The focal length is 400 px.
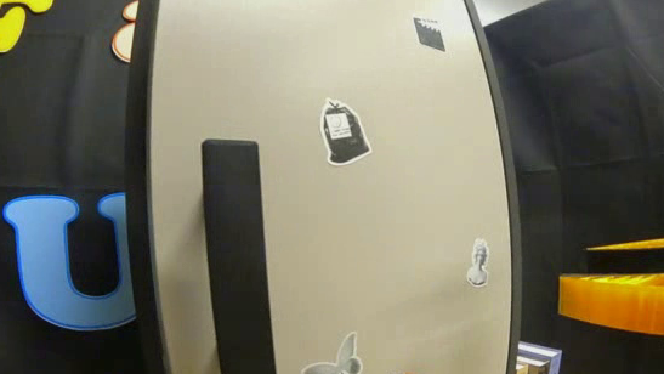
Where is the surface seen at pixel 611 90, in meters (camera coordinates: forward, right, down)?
(0.955, 0.884, -0.347)

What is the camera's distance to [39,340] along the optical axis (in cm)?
54.2

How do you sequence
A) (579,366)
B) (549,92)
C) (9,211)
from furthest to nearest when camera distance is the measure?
(549,92) > (579,366) > (9,211)

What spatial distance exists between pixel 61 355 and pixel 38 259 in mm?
224

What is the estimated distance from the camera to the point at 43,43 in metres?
0.641

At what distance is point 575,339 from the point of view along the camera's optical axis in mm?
957

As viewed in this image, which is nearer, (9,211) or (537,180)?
(9,211)

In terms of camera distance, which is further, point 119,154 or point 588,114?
point 588,114

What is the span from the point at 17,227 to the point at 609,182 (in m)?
1.520

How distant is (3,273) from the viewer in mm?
531

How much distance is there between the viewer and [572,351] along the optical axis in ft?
3.122

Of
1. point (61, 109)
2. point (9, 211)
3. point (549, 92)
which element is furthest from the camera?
point (549, 92)

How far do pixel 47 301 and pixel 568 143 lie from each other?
148.8 cm

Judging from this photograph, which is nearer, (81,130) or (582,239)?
(81,130)

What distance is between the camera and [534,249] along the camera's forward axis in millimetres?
1133

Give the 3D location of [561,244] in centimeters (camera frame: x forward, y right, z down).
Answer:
(110.0, 75.5, 20.4)

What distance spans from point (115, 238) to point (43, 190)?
18.8 cm

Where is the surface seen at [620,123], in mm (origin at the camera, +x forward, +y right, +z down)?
(939, 894, -228)

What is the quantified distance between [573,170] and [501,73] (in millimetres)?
486

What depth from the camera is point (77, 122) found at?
0.659 meters

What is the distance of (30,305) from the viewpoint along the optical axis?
21.56 inches

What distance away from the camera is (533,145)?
1198 mm

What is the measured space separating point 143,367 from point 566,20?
5.414 ft
